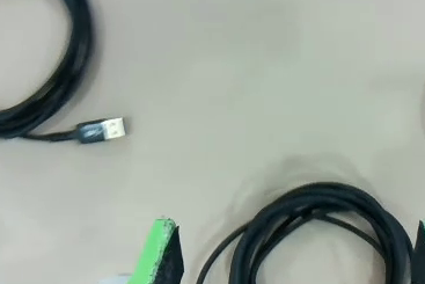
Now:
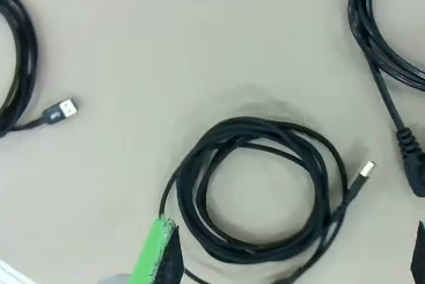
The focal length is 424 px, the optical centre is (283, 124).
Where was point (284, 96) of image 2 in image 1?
[369, 173]
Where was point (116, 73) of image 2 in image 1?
[185, 104]
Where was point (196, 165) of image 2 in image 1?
[262, 230]
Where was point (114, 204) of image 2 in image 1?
[134, 262]
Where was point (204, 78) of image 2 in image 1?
[289, 135]
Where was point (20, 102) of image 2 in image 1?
[51, 103]
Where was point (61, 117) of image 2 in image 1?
[100, 138]
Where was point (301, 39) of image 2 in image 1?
[396, 117]
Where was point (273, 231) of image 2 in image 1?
out of view
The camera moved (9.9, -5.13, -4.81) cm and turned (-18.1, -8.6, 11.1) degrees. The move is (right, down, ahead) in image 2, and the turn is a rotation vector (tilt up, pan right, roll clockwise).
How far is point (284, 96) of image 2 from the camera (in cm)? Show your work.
In image 1: (369, 173)
Lens distortion: small
With the camera's turn undone = (369, 173) rotated by (18.1, 8.6, -11.1) degrees = (435, 12)
Parallax in x = 435 − 284 = 151 px
Pixels from centre = 435 − 283 = 152 px
Depth = (focal length × move right − pixels from centre × move ahead) / parallax = (424 × 9.9 − 152 × (-4.81)) / 151 = (4197.6 − (-731.12)) / 151 = 4928.72 / 151 = 32.6 cm
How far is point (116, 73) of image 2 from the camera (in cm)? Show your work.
In image 1: (185, 104)
Lens distortion: too large to triangulate
Depth by eye ≈ 32.0 cm
